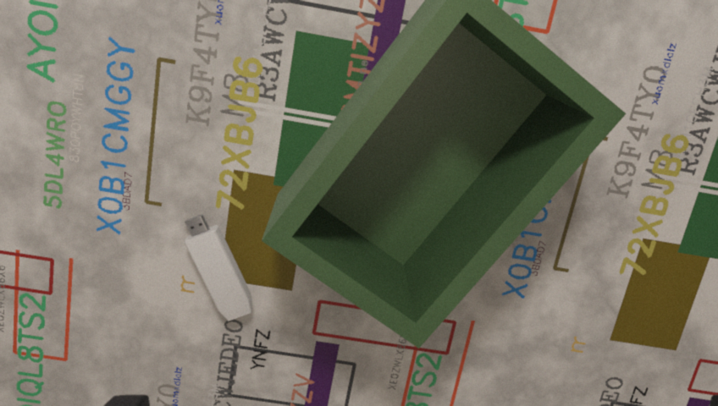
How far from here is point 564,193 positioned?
0.271 meters

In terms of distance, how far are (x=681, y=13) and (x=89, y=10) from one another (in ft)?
0.734

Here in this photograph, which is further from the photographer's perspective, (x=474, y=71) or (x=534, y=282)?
(x=534, y=282)

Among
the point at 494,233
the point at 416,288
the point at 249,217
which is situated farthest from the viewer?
the point at 249,217

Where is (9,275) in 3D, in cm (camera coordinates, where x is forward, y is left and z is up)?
(27.7, 14.7, -3.1)

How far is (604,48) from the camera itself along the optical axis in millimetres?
254

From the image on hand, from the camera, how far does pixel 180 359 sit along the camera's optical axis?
0.290m

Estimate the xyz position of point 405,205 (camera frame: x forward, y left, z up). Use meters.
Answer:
(0.268, -0.019, -0.001)

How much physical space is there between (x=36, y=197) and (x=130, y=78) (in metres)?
0.064

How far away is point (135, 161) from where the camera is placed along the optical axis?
263 millimetres

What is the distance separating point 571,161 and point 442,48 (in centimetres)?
7.0

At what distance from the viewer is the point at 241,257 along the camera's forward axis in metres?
0.276

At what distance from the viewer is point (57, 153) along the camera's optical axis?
0.262m

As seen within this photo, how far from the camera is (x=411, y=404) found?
11.79 inches

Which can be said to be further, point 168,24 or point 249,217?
point 249,217

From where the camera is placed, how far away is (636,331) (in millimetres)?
290

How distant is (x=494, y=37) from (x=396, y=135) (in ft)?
0.215
